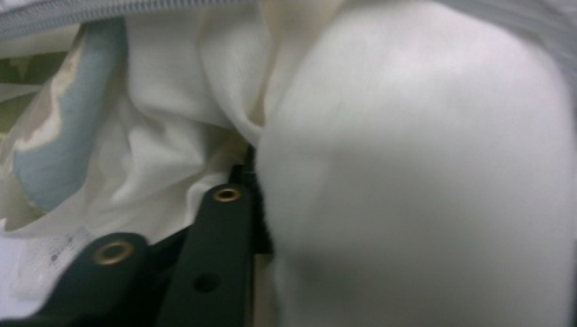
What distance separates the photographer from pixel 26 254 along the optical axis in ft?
0.365

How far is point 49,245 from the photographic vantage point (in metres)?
0.102

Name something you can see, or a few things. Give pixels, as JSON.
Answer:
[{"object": "white cloth", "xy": [422, 170]}, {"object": "pale blue patterned fabric", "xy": [75, 116]}]

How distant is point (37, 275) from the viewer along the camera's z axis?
0.364 ft
